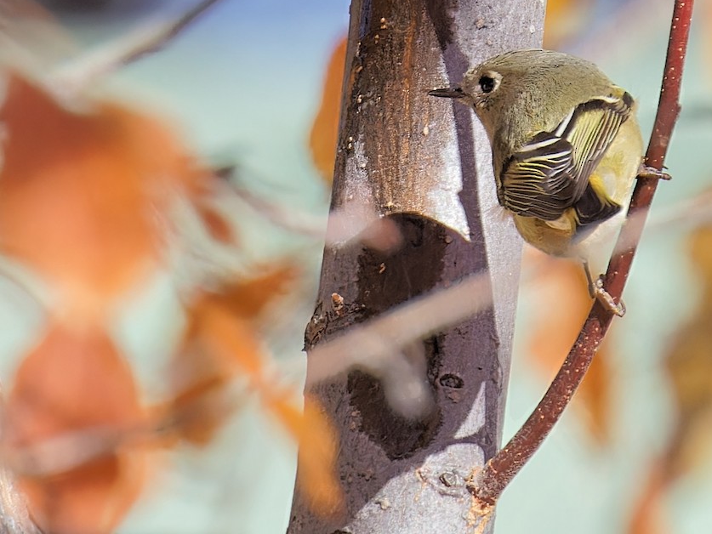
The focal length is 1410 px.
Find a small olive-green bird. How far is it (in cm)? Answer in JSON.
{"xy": [555, 144], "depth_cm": 37.8}
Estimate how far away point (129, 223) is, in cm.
36.6
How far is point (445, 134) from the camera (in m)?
0.358
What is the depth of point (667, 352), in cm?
47.5
